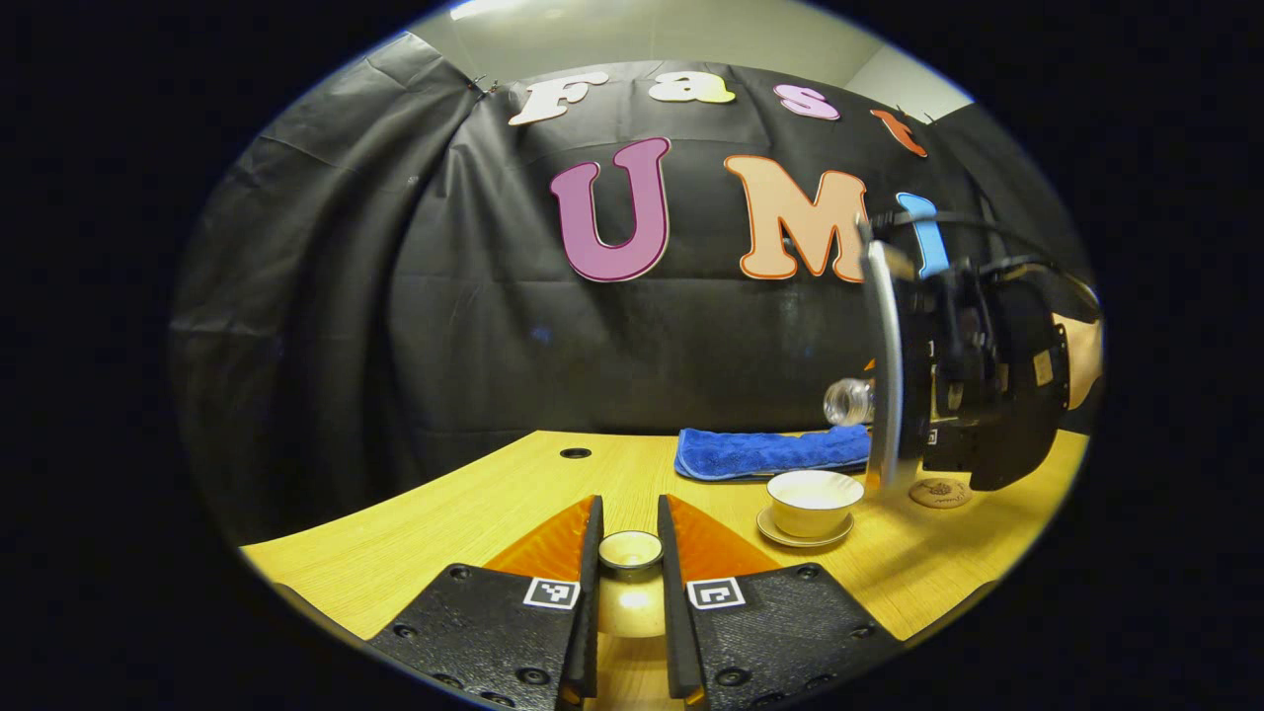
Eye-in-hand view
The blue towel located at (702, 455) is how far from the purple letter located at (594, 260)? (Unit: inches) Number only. 17.5
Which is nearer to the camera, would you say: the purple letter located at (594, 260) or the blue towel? blue towel
